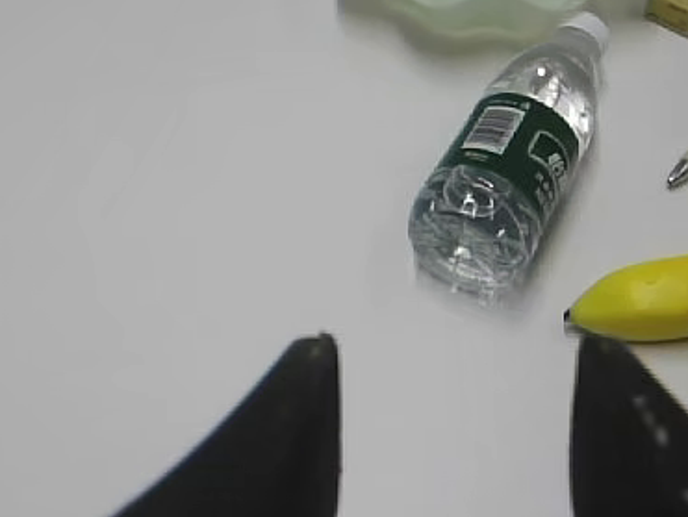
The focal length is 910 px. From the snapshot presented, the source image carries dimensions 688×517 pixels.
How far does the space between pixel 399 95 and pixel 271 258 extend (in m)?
0.13

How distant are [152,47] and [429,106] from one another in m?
0.17

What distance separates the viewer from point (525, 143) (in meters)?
0.41

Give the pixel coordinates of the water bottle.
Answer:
[512, 178]

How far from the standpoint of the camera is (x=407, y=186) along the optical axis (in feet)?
1.54

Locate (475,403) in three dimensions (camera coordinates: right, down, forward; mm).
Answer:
(56, 61, 395)

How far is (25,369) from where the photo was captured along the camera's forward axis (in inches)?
16.62

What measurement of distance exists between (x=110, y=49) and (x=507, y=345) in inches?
11.94

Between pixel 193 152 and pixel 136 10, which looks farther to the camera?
pixel 136 10

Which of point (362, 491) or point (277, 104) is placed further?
point (277, 104)

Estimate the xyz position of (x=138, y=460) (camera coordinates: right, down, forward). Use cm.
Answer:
(-8.2, 8.0, 39.2)

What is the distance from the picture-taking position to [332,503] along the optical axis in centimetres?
11.9

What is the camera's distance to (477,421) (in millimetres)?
390

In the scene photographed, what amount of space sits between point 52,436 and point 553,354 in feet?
0.70

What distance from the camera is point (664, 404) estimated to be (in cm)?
9.7

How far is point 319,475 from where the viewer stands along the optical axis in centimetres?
10.8

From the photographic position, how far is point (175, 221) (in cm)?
46.8

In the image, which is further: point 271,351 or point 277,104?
point 277,104
